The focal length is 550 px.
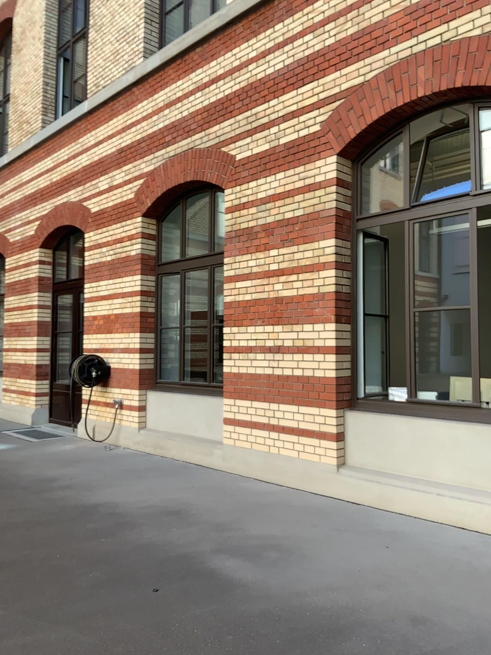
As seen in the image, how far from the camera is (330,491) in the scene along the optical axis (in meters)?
4.86

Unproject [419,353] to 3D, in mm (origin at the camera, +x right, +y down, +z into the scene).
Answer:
(1495, 238, 4758)

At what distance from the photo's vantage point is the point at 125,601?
9.80ft

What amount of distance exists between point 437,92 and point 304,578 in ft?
12.2

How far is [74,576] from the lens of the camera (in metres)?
3.32

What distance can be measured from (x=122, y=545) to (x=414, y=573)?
1.92 metres

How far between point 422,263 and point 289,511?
2.37 m

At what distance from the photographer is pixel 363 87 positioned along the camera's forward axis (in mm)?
4977

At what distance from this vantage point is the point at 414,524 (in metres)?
4.11

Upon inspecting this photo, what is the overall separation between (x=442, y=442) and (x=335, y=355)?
116 centimetres

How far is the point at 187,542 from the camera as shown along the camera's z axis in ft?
12.6

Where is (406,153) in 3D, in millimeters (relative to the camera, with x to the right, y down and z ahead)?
(1446, -1553, 4969)

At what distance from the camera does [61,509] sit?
454 centimetres

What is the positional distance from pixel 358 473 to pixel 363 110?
3.22 meters

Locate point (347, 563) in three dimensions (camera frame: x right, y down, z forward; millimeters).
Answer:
(634, 1486, 3447)

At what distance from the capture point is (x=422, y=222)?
15.5 feet

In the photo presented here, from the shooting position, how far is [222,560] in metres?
3.52
